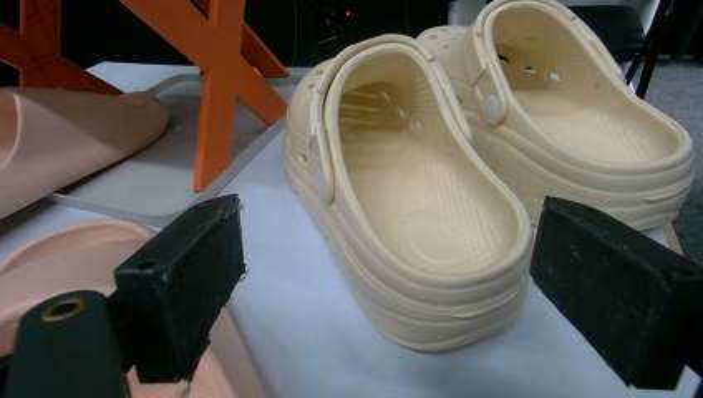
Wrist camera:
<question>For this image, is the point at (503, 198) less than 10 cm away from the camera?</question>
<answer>No</answer>
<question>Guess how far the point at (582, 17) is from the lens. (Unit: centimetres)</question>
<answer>Looks like 103.6 cm.</answer>
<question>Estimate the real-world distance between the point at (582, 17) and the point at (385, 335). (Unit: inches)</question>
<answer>About 48.4 in, straight-line.</answer>
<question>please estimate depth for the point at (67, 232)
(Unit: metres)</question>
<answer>Estimated at 0.214 m.</answer>
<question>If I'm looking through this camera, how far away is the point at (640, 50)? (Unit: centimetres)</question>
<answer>Around 88.5 cm.</answer>
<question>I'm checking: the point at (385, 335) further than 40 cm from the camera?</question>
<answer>No</answer>
